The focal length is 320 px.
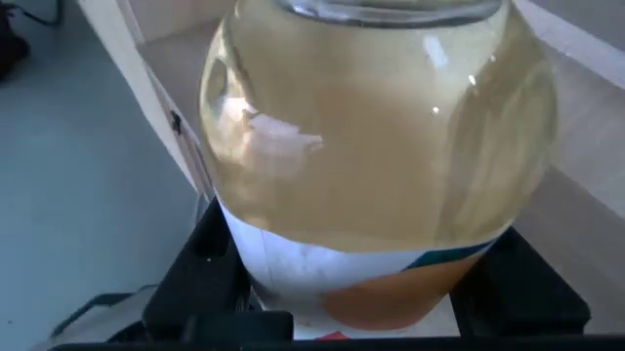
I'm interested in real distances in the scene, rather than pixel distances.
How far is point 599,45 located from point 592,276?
0.344 metres

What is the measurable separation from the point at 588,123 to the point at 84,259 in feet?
4.673

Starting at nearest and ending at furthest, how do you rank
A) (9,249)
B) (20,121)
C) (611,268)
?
1. (611,268)
2. (9,249)
3. (20,121)

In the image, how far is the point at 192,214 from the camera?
48.18 inches

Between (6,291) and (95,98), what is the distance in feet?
2.955

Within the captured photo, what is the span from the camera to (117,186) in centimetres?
127.6

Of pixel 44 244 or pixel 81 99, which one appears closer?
pixel 44 244

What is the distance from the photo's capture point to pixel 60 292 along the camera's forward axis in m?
1.047

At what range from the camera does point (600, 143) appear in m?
0.463

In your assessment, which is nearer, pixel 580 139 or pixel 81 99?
pixel 580 139

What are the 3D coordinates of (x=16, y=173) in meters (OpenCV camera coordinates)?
(-1.205, -0.003, 1.281)

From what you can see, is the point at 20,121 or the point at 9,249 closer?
the point at 9,249

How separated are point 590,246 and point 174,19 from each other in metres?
0.860

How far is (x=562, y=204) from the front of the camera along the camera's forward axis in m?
0.536

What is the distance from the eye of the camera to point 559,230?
50.6 cm

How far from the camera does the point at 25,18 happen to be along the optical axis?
1677mm

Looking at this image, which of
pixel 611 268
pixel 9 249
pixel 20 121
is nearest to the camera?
pixel 611 268

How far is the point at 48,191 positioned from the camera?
124.4cm

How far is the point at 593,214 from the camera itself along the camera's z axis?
0.515 m

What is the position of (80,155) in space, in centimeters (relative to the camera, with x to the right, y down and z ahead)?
(-99.0, -7.9, 134.8)

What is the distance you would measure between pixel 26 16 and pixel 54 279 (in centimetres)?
150.0

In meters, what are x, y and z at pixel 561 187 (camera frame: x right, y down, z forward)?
(0.425, 0.024, 0.536)

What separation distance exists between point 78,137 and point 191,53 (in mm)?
1078
